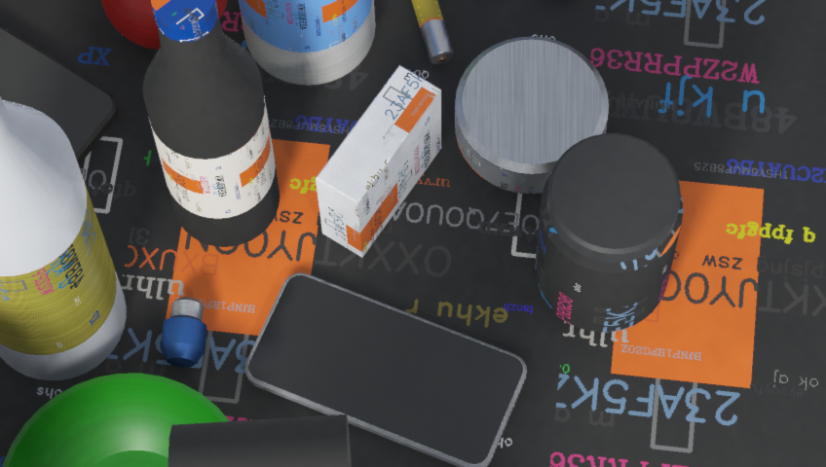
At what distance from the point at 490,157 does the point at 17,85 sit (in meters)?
0.274

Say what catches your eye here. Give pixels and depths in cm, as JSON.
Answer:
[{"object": "phone", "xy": [387, 371], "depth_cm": 124.0}, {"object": "can", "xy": [527, 110], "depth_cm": 127.0}]

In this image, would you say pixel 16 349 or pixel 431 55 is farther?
pixel 431 55

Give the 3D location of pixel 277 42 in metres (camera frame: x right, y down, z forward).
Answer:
(-0.075, -0.106, 1.276)

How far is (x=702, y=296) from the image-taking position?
1.263 meters

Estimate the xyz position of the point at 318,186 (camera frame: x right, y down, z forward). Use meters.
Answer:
(-0.050, -0.025, 1.220)

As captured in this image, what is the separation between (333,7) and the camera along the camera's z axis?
124.2 centimetres

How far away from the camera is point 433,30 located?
4.311 feet

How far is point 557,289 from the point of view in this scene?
1222 millimetres

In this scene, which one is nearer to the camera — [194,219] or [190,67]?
[190,67]

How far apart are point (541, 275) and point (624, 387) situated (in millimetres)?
76

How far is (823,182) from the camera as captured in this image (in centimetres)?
128.9

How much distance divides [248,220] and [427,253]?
0.101m

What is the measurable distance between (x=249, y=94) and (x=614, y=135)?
187mm

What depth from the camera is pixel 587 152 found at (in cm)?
117.6

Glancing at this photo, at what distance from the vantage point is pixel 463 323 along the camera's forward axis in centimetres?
125.9

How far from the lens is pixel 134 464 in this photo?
1225 mm

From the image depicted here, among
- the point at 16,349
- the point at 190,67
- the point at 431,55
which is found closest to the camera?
the point at 190,67
